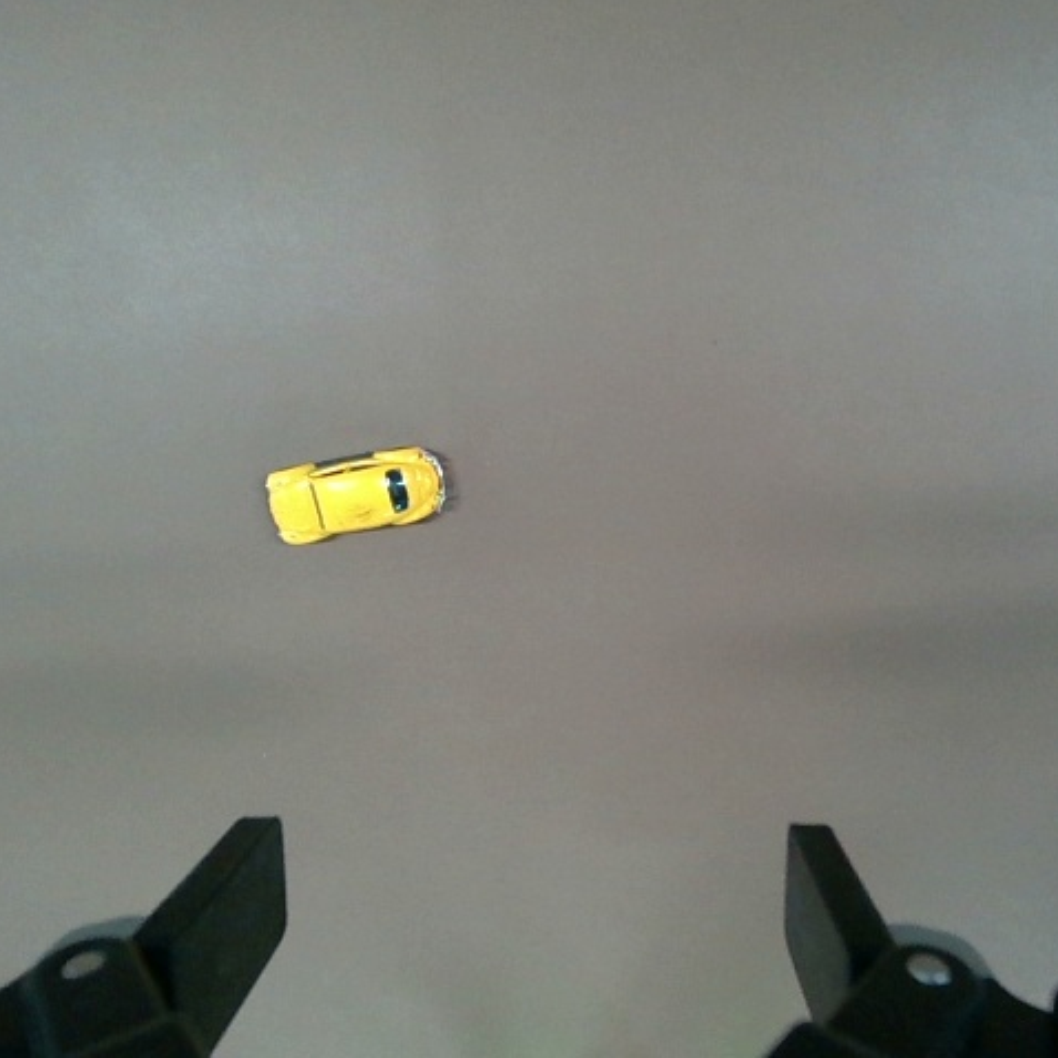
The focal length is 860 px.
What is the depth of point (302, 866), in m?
0.596
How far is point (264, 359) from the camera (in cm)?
52.1
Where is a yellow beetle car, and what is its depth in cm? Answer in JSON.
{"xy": [384, 488], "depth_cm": 50.1}
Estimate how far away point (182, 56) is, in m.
0.482
